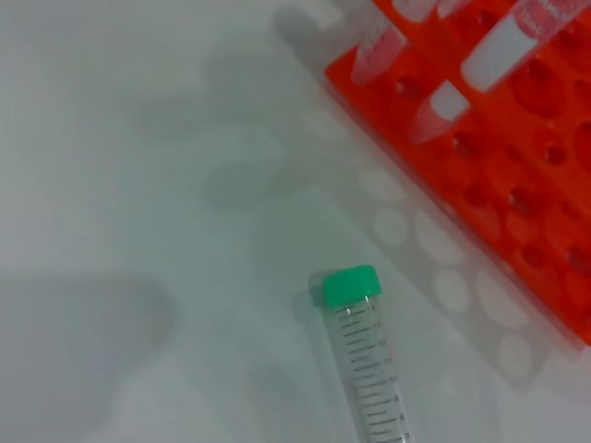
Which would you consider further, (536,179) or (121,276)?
(536,179)

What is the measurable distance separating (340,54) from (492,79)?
0.08 meters

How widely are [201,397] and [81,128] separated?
0.346 ft

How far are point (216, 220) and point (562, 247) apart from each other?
0.15 metres

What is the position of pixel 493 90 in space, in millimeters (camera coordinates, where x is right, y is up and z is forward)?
(72, 47, 200)

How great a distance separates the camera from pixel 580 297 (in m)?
0.24

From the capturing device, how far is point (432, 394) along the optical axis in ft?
0.70

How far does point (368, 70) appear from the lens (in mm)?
235

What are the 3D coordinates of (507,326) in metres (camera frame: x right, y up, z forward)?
(0.090, -0.042, 0.235)

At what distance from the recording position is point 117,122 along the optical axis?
0.21m

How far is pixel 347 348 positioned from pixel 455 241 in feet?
0.23

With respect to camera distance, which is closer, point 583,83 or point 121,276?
point 121,276

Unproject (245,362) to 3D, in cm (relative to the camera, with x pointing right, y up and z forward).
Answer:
(-1.5, -4.8, 19.6)

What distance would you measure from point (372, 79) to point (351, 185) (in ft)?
0.15

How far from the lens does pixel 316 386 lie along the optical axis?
200 mm

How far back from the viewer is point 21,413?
0.17 meters

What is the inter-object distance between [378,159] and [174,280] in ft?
0.34

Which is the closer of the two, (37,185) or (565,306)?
(37,185)

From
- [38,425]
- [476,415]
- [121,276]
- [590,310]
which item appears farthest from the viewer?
[590,310]

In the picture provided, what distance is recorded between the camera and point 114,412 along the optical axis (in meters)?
0.18

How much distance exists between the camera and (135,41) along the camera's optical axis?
0.743ft

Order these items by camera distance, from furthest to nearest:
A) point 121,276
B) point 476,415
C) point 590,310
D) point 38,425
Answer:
point 590,310 → point 476,415 → point 121,276 → point 38,425

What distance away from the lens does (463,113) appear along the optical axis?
0.21 metres
